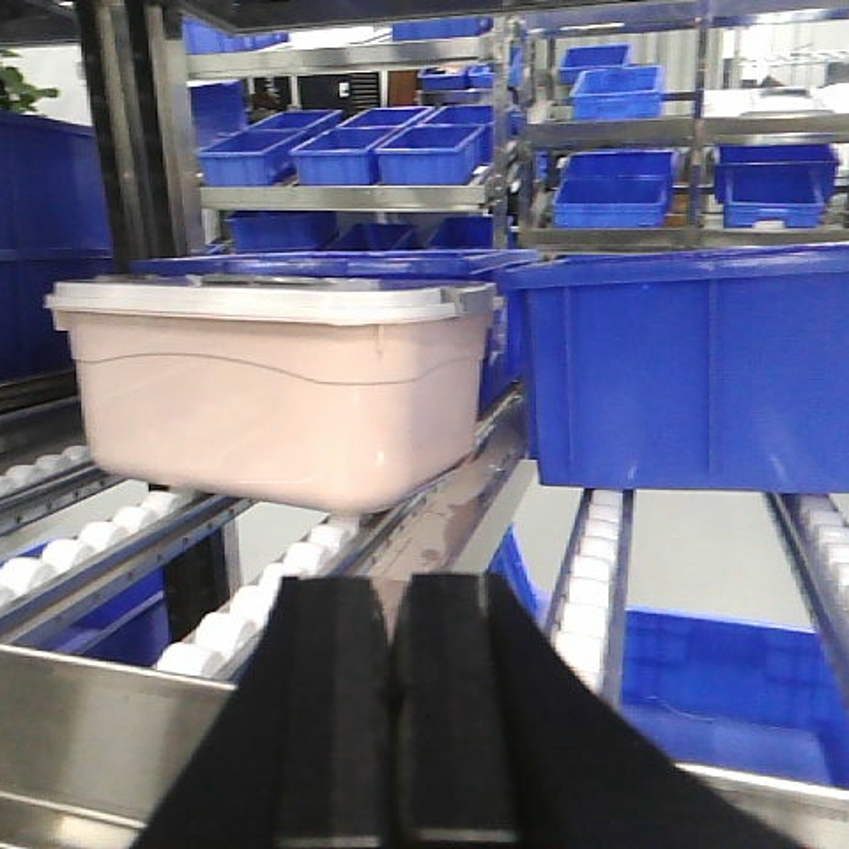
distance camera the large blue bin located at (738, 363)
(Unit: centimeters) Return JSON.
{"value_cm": 63.3}
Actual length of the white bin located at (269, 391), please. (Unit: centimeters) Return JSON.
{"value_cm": 30.0}
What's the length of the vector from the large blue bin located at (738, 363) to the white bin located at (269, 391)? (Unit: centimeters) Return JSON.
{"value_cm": 33.6}
